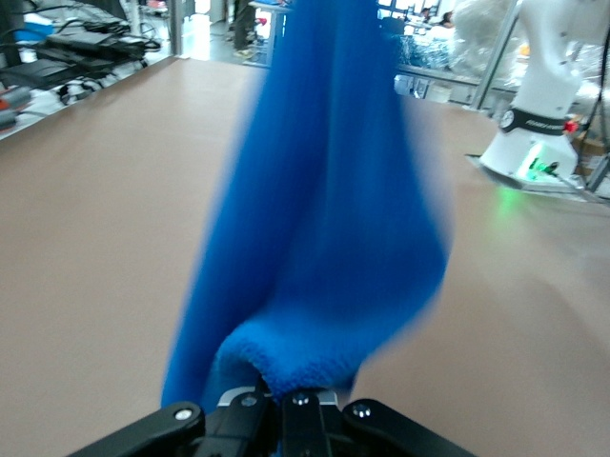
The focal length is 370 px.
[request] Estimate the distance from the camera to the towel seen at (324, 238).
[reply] From the viewpoint of this photo, the towel seen at (324, 238) is 4.9 in away.
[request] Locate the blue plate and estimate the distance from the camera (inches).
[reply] I can't spot any blue plate.
